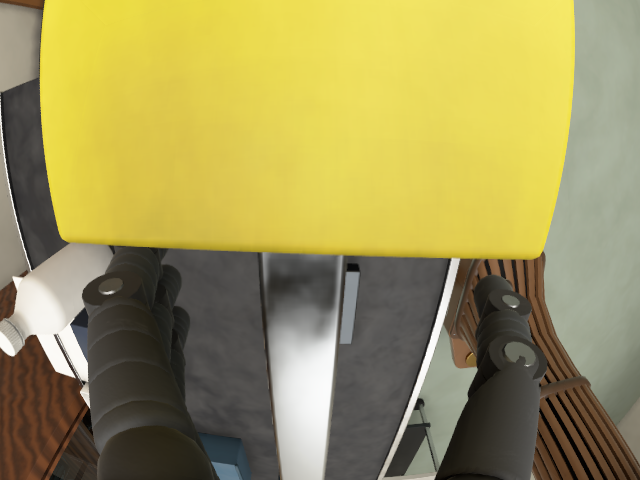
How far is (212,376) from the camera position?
417mm

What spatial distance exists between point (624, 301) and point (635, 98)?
1332 mm

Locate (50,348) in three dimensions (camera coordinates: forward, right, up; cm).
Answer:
(41.4, -49.8, -20.0)

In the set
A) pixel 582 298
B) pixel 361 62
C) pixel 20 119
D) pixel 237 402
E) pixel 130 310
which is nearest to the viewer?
pixel 361 62

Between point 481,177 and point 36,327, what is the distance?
0.354 metres

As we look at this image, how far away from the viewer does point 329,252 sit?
0.036 meters

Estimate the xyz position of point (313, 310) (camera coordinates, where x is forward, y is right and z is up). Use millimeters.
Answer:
(81, -2, -18)

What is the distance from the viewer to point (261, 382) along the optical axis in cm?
41.8

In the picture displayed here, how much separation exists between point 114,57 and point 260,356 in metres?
0.413

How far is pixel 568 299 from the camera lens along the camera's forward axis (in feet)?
4.586

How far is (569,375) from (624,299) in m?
1.546

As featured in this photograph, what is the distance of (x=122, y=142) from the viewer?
0.100ft

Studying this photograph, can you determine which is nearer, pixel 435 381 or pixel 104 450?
pixel 104 450

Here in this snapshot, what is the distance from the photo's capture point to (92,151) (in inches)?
1.20

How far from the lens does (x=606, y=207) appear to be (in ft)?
3.862

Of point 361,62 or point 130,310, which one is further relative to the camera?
point 130,310

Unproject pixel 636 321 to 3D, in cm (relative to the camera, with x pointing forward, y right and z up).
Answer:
(152.1, 244.2, -62.9)

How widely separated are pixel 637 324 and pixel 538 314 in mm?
1928

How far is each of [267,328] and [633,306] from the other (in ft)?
8.839

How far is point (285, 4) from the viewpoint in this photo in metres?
0.025

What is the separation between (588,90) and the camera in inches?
37.73

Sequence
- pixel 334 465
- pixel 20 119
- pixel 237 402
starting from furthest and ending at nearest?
pixel 334 465
pixel 237 402
pixel 20 119

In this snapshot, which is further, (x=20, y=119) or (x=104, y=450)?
(x=20, y=119)
